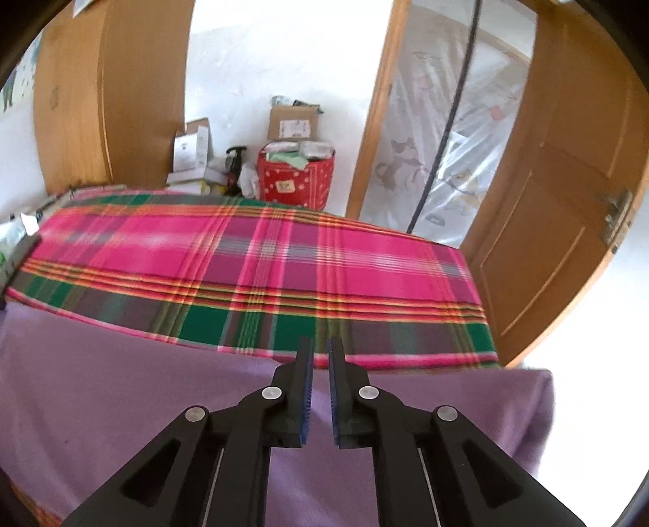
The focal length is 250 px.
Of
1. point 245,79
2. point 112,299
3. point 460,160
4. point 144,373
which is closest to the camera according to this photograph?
point 144,373

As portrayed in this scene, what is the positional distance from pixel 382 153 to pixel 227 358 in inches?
57.02

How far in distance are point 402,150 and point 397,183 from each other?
0.217 metres

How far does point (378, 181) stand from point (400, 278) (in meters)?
1.344

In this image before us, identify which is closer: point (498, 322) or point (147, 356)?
point (147, 356)

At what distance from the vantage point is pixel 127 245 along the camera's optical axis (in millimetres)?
231

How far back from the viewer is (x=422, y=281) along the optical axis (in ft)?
0.888

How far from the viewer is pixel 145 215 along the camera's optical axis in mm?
278

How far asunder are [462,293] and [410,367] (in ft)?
0.443

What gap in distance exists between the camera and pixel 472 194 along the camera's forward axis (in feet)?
4.504

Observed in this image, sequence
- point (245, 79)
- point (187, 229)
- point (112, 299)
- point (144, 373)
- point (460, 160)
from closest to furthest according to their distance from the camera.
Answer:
point (144, 373)
point (112, 299)
point (187, 229)
point (245, 79)
point (460, 160)

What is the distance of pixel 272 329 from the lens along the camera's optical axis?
0.645 feet

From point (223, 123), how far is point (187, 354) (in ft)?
4.177

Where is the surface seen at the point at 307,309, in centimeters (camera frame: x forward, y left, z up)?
(21.7, 1.4, -2.7)

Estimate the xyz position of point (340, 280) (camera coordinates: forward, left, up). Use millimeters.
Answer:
(249, -17, -2)

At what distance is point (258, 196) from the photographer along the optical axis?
1035mm

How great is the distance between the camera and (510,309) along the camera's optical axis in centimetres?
82.5

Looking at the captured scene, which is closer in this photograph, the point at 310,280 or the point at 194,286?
the point at 194,286

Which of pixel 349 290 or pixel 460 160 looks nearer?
pixel 349 290

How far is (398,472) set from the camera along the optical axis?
45 mm

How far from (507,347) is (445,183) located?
1059 mm

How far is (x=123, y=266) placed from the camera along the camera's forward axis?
0.683 ft

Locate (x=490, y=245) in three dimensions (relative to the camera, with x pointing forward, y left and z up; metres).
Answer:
(1.156, -0.925, 0.184)
